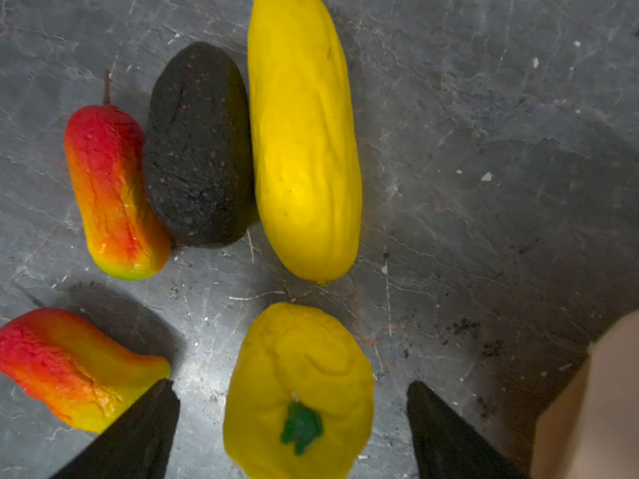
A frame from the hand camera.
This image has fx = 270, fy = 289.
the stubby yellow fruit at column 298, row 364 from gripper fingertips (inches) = 0.3
